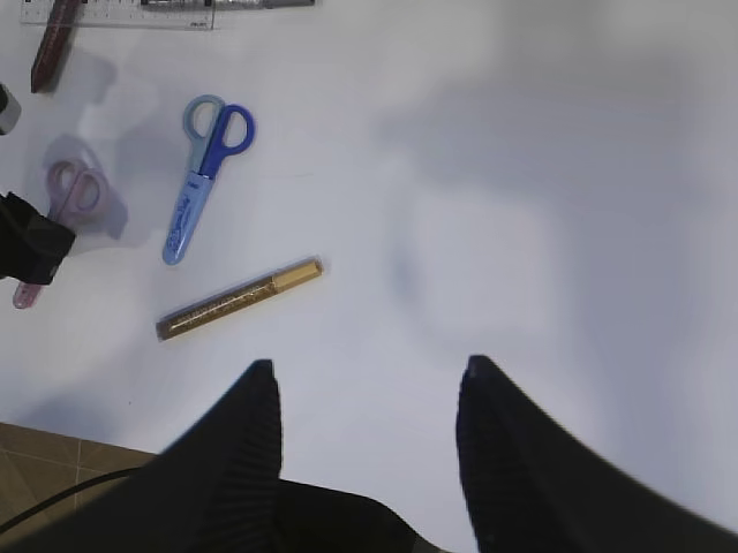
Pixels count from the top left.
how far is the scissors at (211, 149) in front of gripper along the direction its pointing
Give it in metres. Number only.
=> 0.299
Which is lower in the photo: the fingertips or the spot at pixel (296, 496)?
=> the spot at pixel (296, 496)
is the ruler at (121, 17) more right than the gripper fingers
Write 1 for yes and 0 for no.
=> 0
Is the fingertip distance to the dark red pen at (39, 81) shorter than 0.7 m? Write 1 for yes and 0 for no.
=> 1
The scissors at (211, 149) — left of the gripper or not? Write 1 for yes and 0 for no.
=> 1
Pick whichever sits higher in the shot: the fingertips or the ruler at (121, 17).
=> the ruler at (121, 17)
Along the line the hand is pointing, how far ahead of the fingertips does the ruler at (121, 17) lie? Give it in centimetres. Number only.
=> 35.8
